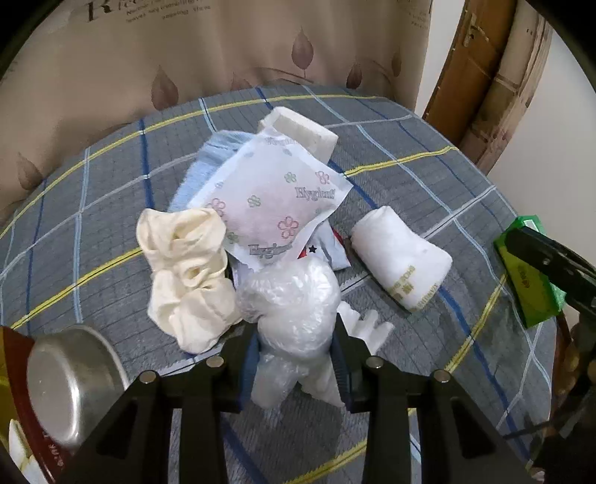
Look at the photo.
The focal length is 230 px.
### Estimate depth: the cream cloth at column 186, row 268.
121mm.

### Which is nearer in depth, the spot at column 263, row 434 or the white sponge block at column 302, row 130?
The spot at column 263, row 434.

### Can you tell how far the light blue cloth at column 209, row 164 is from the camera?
164mm.

